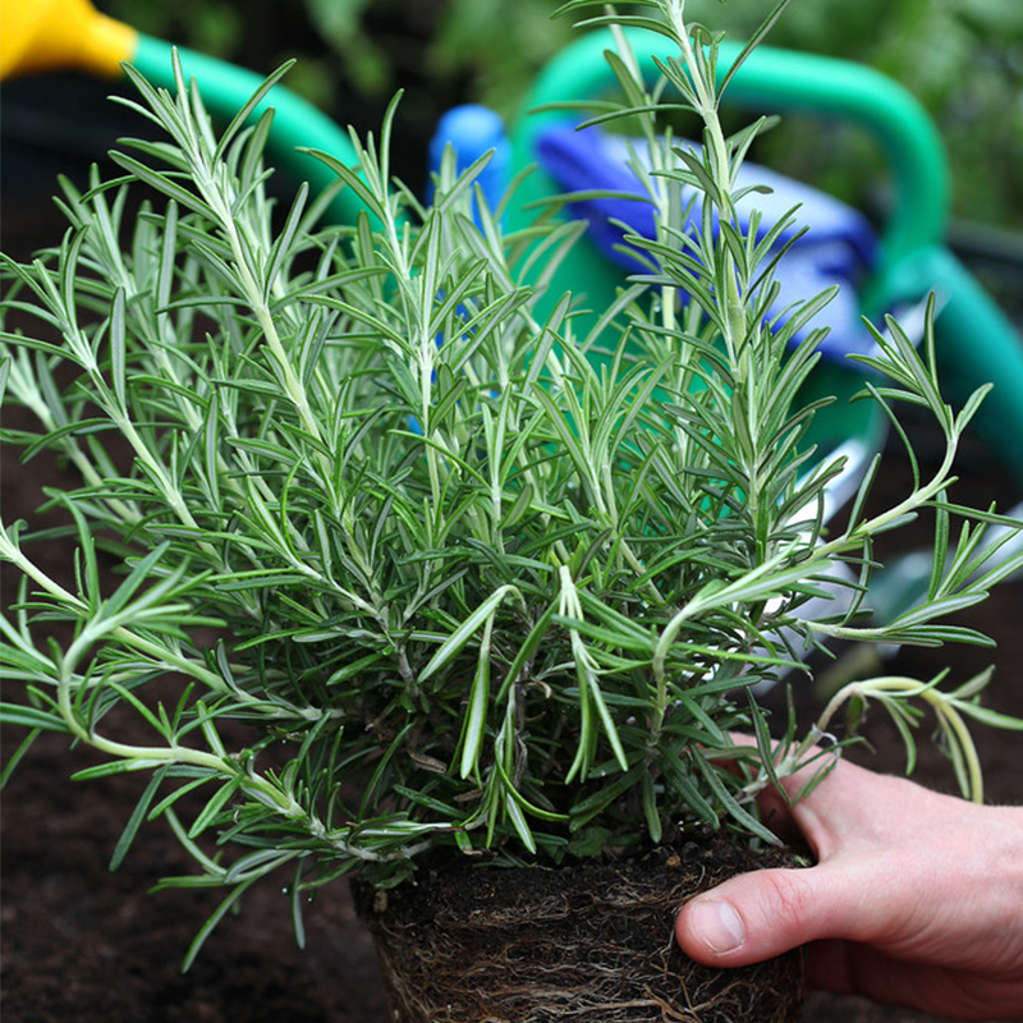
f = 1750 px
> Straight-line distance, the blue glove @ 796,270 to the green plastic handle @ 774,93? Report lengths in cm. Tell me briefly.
The Euclidean distance from the blue glove @ 796,270 to the green plastic handle @ 774,93 measures 9.9 centimeters.
